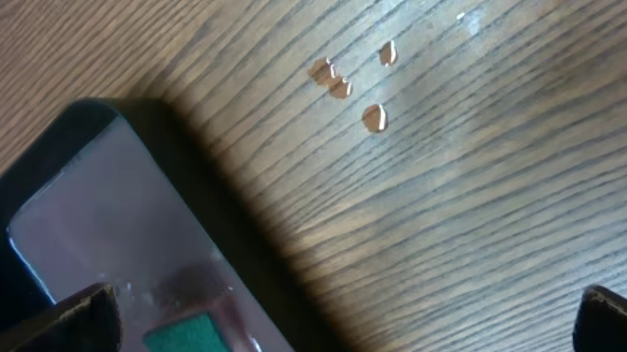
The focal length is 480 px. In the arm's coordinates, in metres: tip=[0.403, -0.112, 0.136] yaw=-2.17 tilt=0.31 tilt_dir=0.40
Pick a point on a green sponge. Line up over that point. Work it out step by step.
Green sponge: pixel (198, 351)
Going straight down, the gripper lands at: (424, 138)
Gap right in the image ≈ -0.115 m
Gap up in the image ≈ -0.124 m
Image right, in the arm's axes = (cos(yaw), sin(yaw)) = (cos(-2.17), sin(-2.17)) = (-0.564, -0.826)
Image up, in the arm's axes = (-sin(yaw), cos(yaw)) = (0.826, -0.564)
Move = gap right × image right + gap up × image up = -0.115 × (-0.564, -0.826) + (-0.124) × (0.826, -0.564) = (-0.038, 0.165) m
New position = tip + move = (0.403, -0.112) + (-0.038, 0.165) = (0.365, 0.053) m
Distance to move = √((-0.038)² + 0.165²) = 0.169 m
Lined up before moving (within 0.02 m)? 0.169 ≥ 0.02, so no
